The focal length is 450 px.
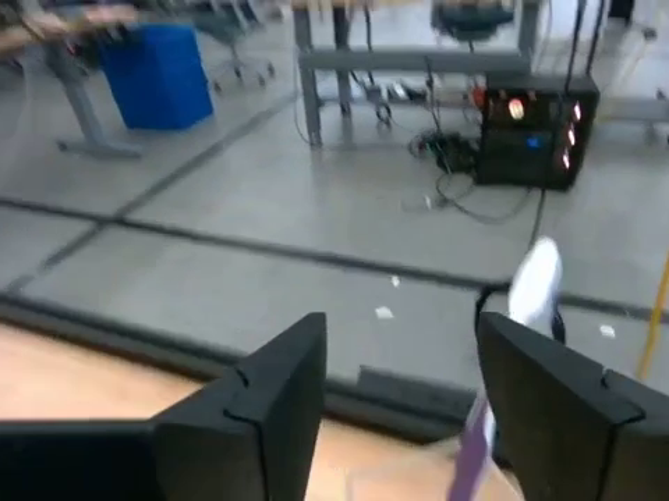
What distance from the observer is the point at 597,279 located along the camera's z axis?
1.557 metres

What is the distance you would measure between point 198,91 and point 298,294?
2192 millimetres

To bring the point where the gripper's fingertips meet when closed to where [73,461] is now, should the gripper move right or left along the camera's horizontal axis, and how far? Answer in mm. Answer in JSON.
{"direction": "left", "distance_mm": 37}

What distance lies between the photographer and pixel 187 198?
234.9cm

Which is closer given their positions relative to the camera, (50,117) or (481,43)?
(481,43)

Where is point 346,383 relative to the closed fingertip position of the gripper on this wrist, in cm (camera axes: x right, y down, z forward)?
(-0.9, 6.2, 16.5)

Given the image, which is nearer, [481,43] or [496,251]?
[496,251]

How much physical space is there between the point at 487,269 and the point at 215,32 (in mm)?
3203

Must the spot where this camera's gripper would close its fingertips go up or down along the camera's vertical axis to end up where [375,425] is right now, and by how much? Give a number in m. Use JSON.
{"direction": "down", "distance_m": 0.083}

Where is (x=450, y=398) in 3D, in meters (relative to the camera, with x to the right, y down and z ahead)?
(0.070, 0.089, 0.263)

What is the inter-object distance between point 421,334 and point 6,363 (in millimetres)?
1222

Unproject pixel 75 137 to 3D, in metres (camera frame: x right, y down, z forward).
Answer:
(-1.827, -0.805, 3.263)

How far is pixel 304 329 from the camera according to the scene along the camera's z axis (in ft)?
0.306

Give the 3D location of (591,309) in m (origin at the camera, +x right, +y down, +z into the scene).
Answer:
(0.854, 0.197, 1.435)

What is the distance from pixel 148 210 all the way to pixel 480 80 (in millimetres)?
1853

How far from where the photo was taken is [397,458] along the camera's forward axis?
248 mm

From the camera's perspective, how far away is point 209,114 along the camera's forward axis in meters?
3.394

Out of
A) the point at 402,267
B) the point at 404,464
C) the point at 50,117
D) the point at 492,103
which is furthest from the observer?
the point at 50,117

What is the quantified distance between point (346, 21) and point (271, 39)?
7.878ft

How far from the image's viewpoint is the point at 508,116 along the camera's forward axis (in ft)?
6.480

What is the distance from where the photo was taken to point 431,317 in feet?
4.861

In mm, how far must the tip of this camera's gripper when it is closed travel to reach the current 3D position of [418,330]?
1385

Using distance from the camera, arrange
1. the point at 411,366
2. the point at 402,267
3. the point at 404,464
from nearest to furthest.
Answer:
the point at 404,464 < the point at 411,366 < the point at 402,267

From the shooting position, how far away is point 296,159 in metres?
2.622

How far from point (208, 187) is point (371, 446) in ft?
7.632

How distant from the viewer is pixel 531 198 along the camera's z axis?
2.030 meters

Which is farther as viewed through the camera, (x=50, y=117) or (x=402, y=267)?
(x=50, y=117)
